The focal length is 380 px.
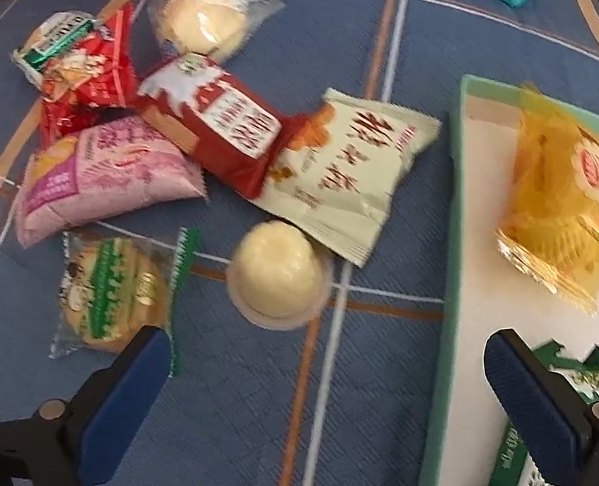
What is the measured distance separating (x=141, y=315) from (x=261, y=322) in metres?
0.053

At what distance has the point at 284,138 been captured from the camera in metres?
0.179

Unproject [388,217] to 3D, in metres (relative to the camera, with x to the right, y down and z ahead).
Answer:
(0.044, -0.012, 0.180)

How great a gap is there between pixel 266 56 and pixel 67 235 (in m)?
0.158

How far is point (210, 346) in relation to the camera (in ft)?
0.531

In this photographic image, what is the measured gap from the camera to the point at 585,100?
204mm

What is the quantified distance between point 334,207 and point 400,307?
55mm

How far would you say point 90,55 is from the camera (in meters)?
0.175

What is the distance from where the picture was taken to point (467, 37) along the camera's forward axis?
22.1 centimetres

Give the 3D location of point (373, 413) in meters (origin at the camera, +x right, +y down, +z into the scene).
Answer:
(0.031, 0.075, 0.150)

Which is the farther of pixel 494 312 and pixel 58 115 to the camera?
pixel 58 115

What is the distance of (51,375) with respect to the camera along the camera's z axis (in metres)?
0.154

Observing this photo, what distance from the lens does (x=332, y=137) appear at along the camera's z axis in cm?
17.5

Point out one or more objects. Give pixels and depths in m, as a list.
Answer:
- cream bag (349, 168): 0.171 m
- green cookie pack (112, 297): 0.149 m
- white round jelly cup (278, 272): 0.138 m
- worktop (368, 432): 0.147 m

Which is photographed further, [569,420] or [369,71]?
[369,71]

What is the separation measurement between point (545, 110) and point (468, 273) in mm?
94

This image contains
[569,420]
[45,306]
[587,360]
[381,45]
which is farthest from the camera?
[381,45]

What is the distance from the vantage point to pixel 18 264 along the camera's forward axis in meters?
0.174
